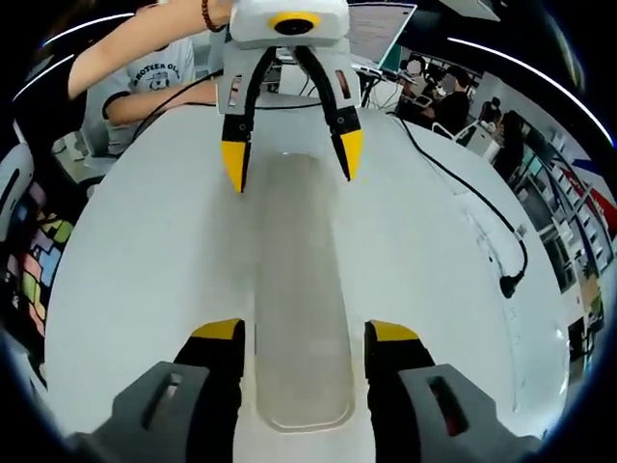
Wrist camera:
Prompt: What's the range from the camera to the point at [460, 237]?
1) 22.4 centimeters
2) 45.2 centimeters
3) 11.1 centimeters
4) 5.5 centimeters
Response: 1

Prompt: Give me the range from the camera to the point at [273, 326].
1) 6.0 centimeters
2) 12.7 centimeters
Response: 2

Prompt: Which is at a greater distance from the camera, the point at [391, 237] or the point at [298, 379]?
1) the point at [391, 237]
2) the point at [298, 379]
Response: 1

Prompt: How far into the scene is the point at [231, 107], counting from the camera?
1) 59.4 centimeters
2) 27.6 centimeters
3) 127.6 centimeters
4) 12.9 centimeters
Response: 4

